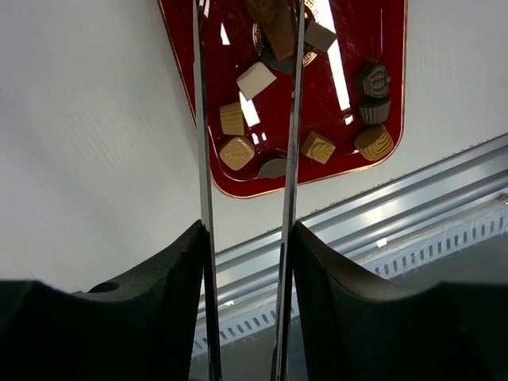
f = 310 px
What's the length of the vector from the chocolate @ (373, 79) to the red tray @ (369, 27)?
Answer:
About 3.9 cm, straight-line.
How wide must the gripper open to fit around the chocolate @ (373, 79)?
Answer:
Just about 2.4 cm.
